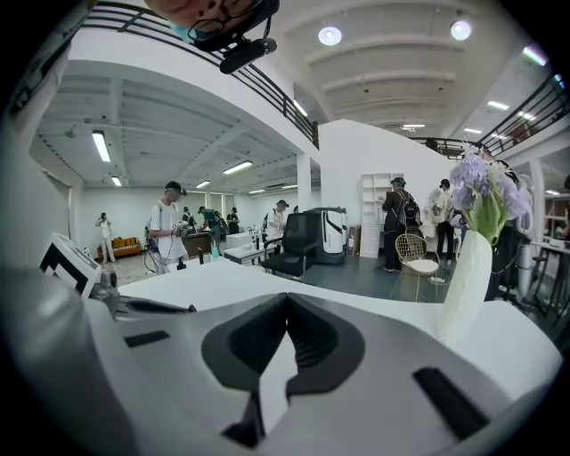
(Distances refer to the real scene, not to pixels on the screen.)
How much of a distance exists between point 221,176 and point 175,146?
2.633m

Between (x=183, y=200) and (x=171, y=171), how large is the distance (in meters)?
2.059

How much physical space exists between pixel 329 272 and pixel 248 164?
3209 mm

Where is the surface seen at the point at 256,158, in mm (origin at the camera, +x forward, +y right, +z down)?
(3695, -869, -2087)

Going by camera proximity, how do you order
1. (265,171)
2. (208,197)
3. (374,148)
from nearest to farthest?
(374,148) → (265,171) → (208,197)

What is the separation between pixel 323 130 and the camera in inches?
137.77

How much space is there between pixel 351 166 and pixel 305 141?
4.515 ft

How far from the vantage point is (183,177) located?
3.938 metres

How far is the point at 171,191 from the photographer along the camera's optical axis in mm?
1281

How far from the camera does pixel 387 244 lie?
196.8 cm

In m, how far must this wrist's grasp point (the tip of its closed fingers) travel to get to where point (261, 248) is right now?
1.930

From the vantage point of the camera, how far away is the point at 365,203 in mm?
3057

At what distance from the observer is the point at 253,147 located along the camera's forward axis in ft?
9.951

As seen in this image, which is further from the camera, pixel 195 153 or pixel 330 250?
pixel 195 153

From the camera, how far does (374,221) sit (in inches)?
116.87

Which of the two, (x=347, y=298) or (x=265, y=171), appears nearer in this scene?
(x=347, y=298)

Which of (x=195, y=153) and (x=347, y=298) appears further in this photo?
(x=195, y=153)

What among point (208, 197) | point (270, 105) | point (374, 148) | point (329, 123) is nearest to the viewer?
point (270, 105)

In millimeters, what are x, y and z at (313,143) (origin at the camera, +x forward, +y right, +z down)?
(3762, 871, -2638)

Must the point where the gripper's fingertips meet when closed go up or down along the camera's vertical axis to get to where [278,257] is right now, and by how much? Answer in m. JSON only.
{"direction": "down", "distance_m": 0.324}

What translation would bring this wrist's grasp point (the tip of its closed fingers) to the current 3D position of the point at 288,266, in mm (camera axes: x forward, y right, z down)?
(1296, 28, 362)

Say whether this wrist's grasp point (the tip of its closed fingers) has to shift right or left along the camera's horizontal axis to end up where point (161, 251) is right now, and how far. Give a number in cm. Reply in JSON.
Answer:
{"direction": "left", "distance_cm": 157.7}

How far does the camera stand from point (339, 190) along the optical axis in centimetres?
345.5

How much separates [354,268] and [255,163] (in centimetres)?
407.4

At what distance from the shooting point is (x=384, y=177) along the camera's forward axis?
274.9cm

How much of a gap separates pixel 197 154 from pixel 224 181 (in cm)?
252.1

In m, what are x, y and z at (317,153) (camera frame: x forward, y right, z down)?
(3.611, 0.925, -2.194)
